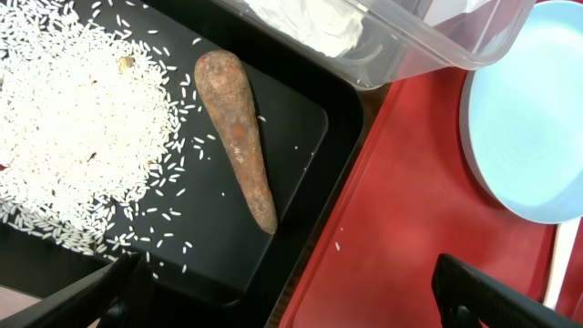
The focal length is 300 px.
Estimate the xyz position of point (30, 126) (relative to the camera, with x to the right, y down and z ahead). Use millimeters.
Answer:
(-161, -24, 180)

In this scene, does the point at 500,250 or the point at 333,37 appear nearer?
the point at 333,37

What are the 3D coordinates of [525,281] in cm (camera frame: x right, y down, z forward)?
(21.9, 10.9, 27.4)

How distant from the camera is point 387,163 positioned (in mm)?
236

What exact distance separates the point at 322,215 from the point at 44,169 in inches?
6.95

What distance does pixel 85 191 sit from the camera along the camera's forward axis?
18.9 cm

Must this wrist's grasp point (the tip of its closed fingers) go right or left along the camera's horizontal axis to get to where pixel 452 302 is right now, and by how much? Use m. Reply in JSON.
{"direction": "right", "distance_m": 0.047}

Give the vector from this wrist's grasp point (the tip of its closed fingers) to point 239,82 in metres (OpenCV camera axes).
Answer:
(-0.031, -0.084, 0.084)

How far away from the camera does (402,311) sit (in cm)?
24.8

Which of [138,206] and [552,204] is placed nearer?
[138,206]

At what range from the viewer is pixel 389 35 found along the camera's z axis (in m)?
0.141

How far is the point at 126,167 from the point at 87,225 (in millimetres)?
45

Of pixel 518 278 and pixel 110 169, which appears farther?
pixel 518 278

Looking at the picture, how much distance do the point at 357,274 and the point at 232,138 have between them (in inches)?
5.78

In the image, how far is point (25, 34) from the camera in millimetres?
178

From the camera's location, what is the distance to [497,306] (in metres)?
0.066

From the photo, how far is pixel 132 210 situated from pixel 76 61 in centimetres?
10.0

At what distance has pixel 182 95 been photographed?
0.651 feet

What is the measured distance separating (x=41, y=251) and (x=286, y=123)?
6.99 inches

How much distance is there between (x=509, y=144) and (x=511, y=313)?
0.820 feet

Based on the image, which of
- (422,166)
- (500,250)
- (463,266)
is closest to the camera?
(463,266)

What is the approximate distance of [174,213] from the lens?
0.664ft

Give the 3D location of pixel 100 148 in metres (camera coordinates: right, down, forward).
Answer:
(-0.123, -0.010, 0.189)

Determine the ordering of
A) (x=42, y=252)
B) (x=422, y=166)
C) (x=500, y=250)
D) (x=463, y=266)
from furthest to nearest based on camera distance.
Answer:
(x=500, y=250) > (x=422, y=166) > (x=42, y=252) > (x=463, y=266)

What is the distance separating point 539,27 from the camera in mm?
258

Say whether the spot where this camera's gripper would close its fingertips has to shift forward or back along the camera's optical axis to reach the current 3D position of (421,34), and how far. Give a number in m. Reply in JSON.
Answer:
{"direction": "forward", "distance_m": 0.029}

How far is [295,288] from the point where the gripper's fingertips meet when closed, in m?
0.142
